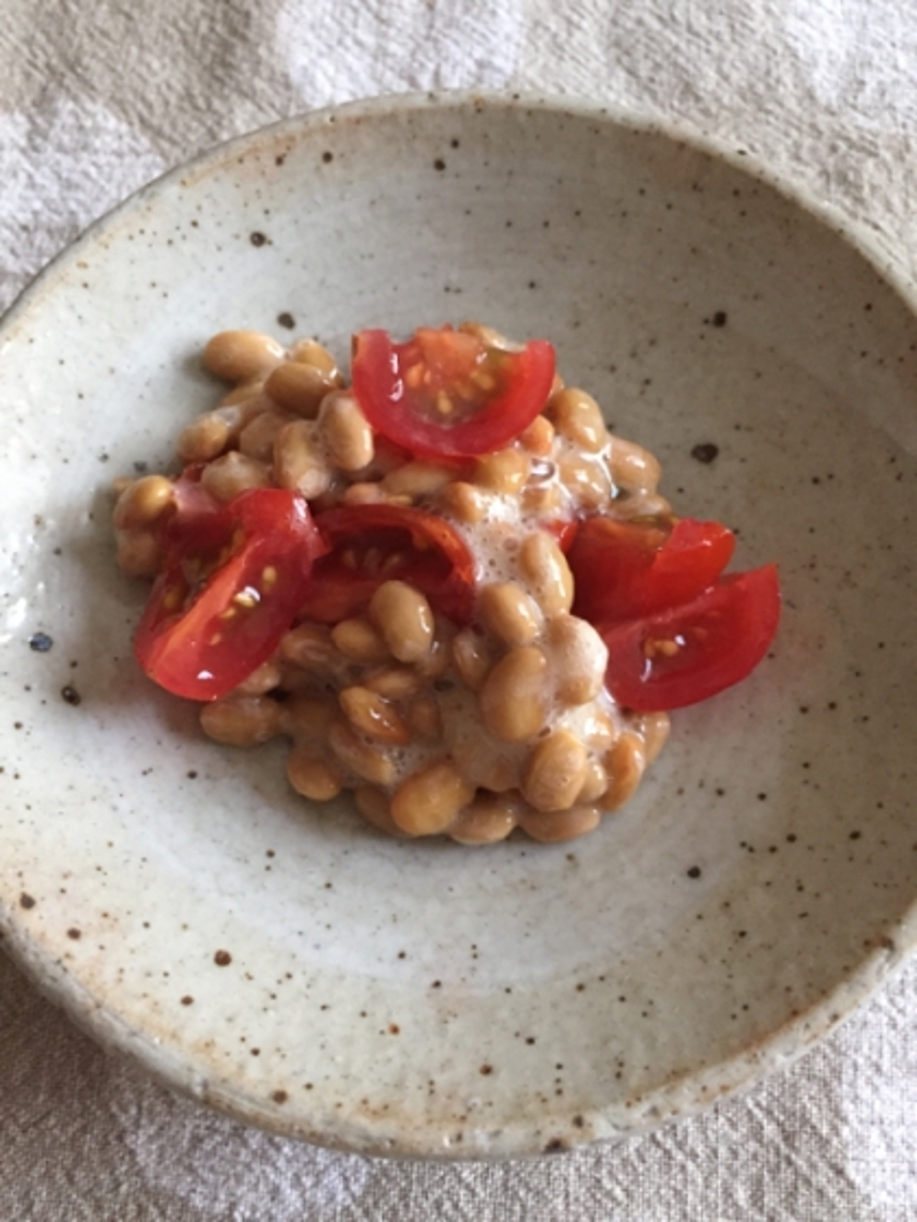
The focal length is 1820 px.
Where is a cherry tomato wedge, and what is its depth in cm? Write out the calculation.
Pixel: (228, 594)
Edges: (162, 686), (298, 496)
Size in pixels = √((298 − 162)² + (686 − 496)²) = 234 px
Actual size ≈ 2.8 cm
Depth = focal length × actual size ÷ size in pixels = 1820 × 2.8 ÷ 234 = 21.8 cm
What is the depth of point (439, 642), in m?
0.22
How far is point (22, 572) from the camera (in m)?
0.23
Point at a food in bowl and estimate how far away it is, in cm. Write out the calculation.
Pixel: (435, 585)
Edges: (127, 481), (730, 684)
Size in pixels = √((730 − 127)² + (684 − 481)²) = 636 px
Actual size ≈ 7.8 cm
Depth = focal length × actual size ÷ size in pixels = 1820 × 7.8 ÷ 636 = 22.3 cm
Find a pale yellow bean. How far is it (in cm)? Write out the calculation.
Pixel: (516, 695)
Edges: (505, 740), (527, 647)
Size in pixels = √((527 − 505)² + (740 − 647)²) = 96 px
Actual size ≈ 1.1 cm
Depth = focal length × actual size ÷ size in pixels = 1820 × 1.1 ÷ 96 = 20.9 cm
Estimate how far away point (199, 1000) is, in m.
0.21
